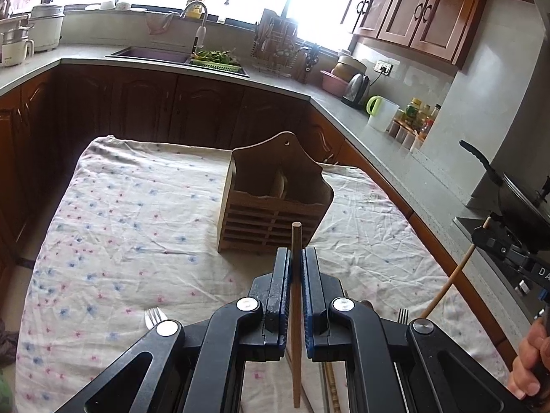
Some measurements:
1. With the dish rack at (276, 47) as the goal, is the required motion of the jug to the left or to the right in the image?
left
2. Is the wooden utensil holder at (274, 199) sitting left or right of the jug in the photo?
left
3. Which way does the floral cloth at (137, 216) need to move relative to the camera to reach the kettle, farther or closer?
farther
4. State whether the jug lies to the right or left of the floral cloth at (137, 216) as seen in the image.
right
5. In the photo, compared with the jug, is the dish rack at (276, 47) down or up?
up
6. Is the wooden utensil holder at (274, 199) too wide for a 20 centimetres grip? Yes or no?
No.
